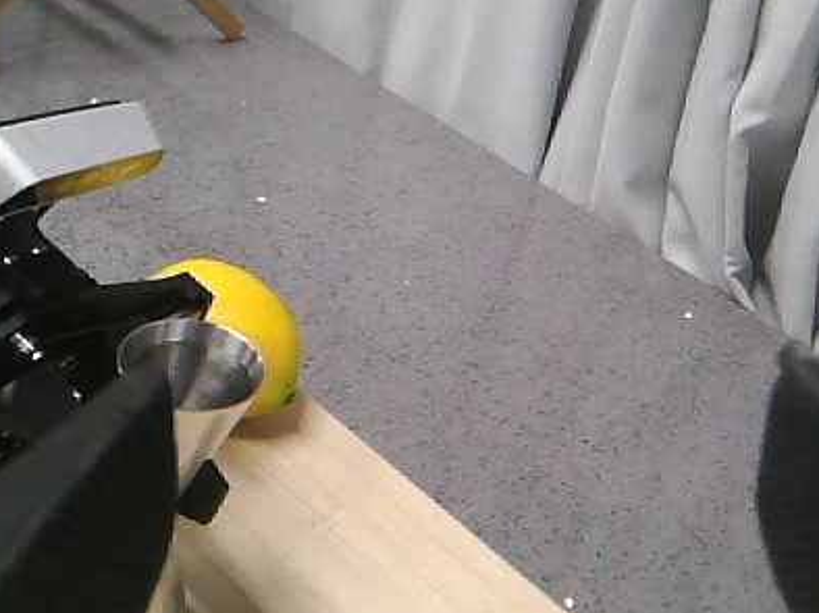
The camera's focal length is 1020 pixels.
lateral correction for the yellow lemon: left
gap fingertips the light wooden board at pixel column 327, row 570: 13.5 inches
